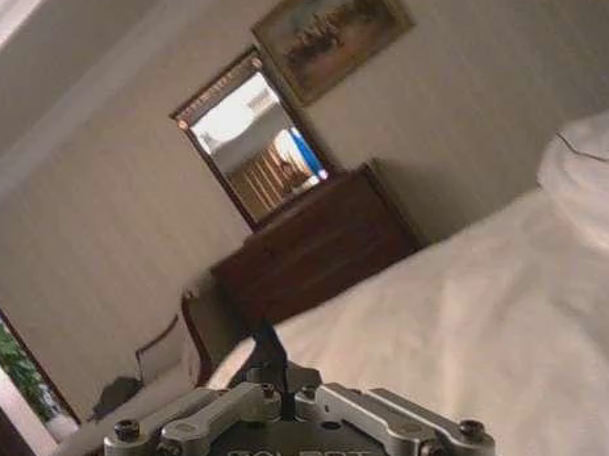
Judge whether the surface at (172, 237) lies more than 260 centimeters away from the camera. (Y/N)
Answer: Y.
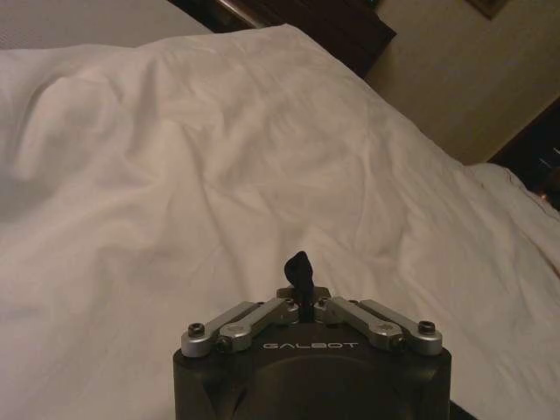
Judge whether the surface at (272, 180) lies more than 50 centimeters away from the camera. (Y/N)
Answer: N.
